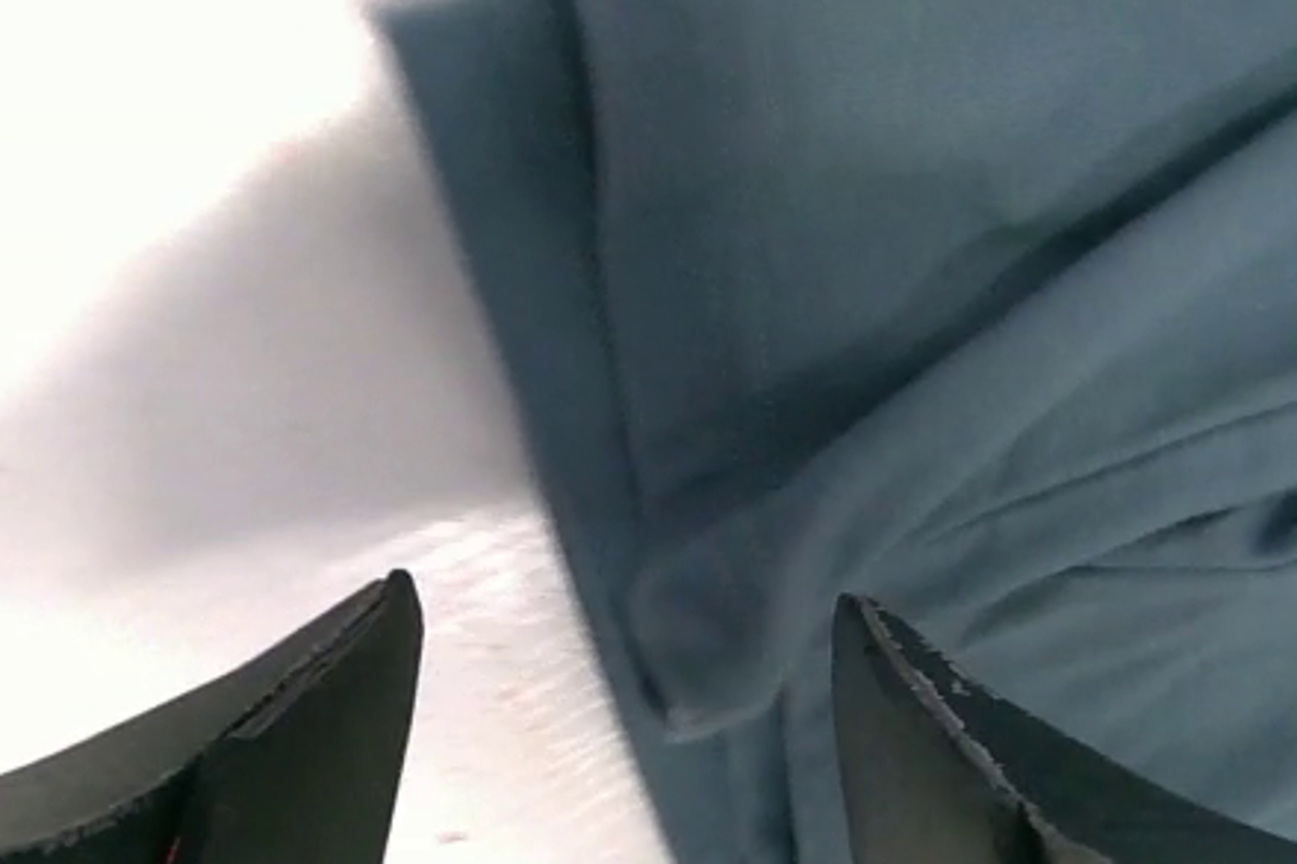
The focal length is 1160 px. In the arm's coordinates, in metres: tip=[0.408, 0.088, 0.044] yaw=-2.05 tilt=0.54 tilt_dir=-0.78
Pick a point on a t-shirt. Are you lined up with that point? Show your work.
T-shirt: pixel (1039, 213)
Where the gripper would land: (600, 527)
Gap right in the picture ≈ 0.064 m
Gap up in the picture ≈ 0.047 m
Picture right, in the arm's axes = (cos(yaw), sin(yaw)) = (cos(-2.05), sin(-2.05)) = (-0.461, -0.887)
Picture up, in the arm's axes = (-sin(yaw), cos(yaw)) = (0.887, -0.461)
Move = gap right * picture right + gap up * picture up = 0.064 * (-0.461, -0.887) + 0.047 * (0.887, -0.461) = (0.012, -0.078) m
New position = tip + move = (0.408, 0.088) + (0.012, -0.078) = (0.420, 0.010) m
Length of the move = sqrt(0.012^2 + (-0.078)^2) = 0.079 m
Lined up (within 0.02 m)? 0.079 >= 0.02, so no
